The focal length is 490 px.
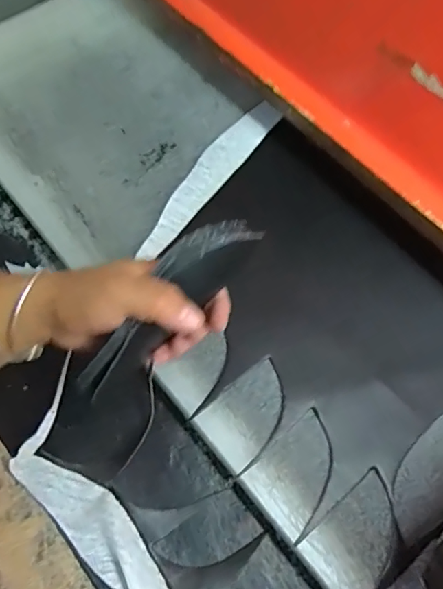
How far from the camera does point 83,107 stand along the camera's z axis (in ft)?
1.804

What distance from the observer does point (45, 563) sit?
38.9 centimetres

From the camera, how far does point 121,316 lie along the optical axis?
0.981 ft

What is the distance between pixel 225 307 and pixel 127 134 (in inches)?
11.64

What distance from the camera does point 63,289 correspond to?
1.009 feet

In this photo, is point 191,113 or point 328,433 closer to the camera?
point 328,433

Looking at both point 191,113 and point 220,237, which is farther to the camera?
point 191,113

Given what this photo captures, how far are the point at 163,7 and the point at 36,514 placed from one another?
54.8 centimetres

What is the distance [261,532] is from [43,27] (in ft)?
1.999

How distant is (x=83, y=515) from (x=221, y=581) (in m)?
0.126

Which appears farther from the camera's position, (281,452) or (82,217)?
(82,217)

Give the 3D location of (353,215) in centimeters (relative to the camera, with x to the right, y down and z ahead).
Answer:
(15.0, -9.0, 56.6)

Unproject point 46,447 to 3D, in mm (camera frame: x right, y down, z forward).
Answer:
(-148, 129, 412)

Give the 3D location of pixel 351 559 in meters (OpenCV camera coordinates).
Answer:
(0.102, 0.208, 0.391)

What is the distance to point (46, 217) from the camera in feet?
1.653

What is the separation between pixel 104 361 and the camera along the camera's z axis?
0.324 meters

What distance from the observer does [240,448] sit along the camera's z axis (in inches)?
16.47

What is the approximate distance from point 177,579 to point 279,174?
0.411m

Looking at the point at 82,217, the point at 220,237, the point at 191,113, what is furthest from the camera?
the point at 191,113

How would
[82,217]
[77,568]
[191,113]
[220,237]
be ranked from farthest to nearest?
[191,113]
[82,217]
[77,568]
[220,237]

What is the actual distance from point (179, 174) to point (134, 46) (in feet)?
0.640

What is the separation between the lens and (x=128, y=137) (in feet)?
1.782

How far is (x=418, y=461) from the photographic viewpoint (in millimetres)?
423
